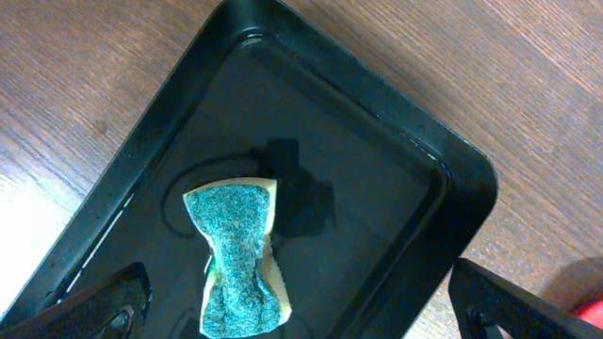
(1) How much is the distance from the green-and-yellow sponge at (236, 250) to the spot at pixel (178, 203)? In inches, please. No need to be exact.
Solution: 2
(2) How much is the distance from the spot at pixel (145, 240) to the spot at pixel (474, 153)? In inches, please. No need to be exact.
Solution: 8
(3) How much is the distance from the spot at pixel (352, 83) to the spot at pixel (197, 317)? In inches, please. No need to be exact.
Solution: 7
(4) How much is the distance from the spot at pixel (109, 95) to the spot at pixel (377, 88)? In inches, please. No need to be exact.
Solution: 7
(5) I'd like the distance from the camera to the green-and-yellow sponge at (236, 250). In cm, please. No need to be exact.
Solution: 17
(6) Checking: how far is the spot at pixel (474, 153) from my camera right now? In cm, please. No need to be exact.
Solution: 17
